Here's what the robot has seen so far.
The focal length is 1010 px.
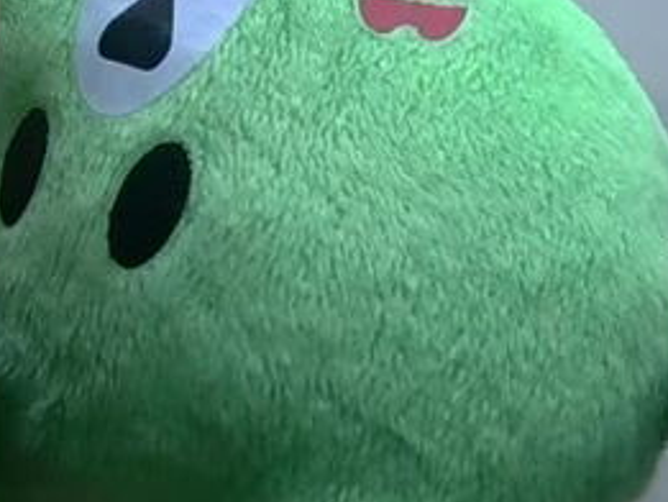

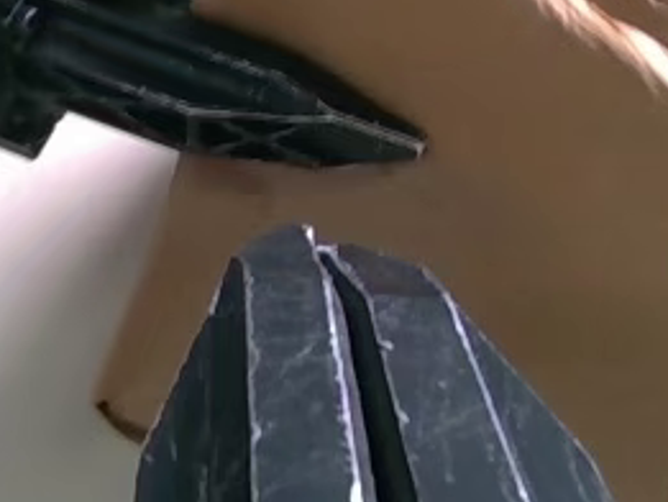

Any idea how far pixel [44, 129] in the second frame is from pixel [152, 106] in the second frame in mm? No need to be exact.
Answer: 25 mm.
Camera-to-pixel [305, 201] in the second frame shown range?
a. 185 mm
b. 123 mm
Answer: a
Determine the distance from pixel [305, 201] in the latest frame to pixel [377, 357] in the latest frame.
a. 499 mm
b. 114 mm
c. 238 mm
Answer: b
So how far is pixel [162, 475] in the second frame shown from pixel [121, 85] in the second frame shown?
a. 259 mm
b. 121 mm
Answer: b
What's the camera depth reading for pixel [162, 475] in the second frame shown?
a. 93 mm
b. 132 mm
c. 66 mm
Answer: c
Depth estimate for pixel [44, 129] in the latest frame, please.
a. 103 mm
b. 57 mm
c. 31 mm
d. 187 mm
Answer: d
